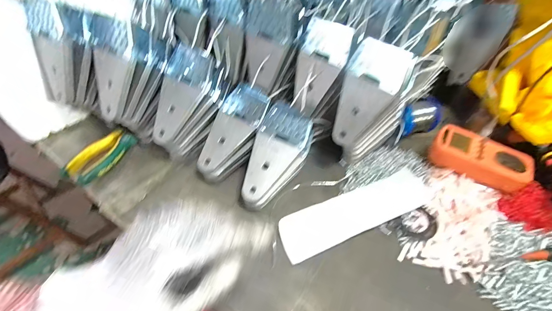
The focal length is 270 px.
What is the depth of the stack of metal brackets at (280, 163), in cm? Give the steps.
Edge pixels: (294, 107), (253, 211)
True span ≈ 16.4 cm
Apparent span = √((294 − 253)² + (211 − 107)²) = 112 px
Distance = focal length × true span / apparent span = 270 × 16.4 / 112 = 39.5 cm
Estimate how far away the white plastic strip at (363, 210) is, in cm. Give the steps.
Edge pixels: (282, 245), (422, 180)
True span ≈ 21.7 cm
Apparent span = √((422 − 282)² + (245 − 180)²) = 154 px
Distance = focal length × true span / apparent span = 270 × 21.7 / 154 = 38.0 cm
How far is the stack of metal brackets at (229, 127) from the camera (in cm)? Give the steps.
Edge pixels: (253, 87), (212, 183)
True span ≈ 15.7 cm
Apparent span = √((253 − 212)² + (183 − 87)²) = 104 px
Distance = focal length × true span / apparent span = 270 × 15.7 / 104 = 40.8 cm
